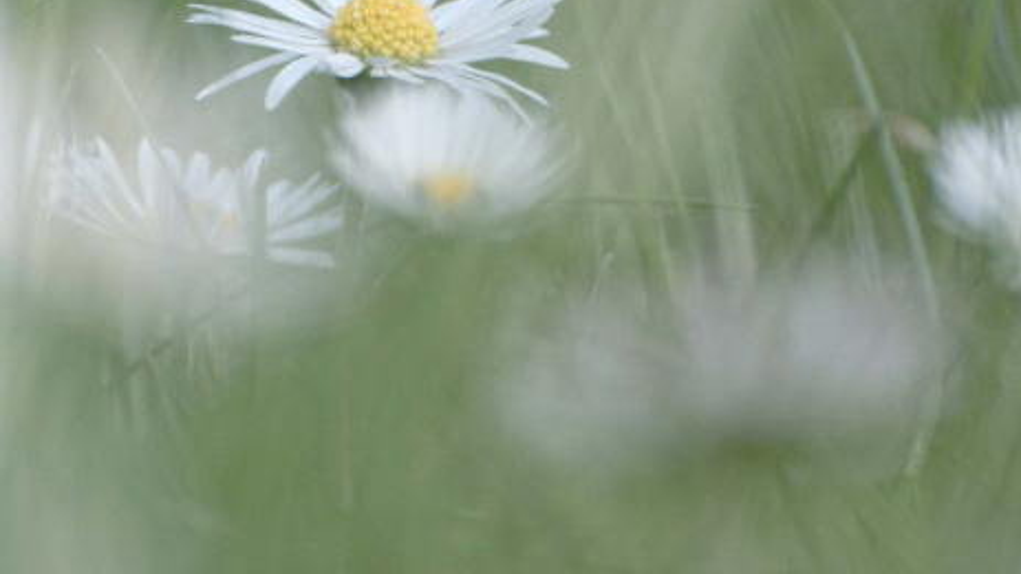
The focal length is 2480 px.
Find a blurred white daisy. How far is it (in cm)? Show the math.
Pixel: (719, 376)
Endpoints: (495, 398), (927, 354)
Apparent size = sqrt((927 - 495)^2 + (398 - 354)^2) = 434 px
Actual size ≈ 2.3 cm
Depth = focal length * actual size / apparent size = 2480 * 2.3 / 434 = 13.1 cm
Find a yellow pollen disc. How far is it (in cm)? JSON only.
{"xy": [387, 25], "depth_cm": 16.0}
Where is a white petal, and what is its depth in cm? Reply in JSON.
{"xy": [254, 23], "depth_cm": 15.6}
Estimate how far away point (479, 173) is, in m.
0.15
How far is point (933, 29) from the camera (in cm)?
18.7
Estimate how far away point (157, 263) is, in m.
0.14
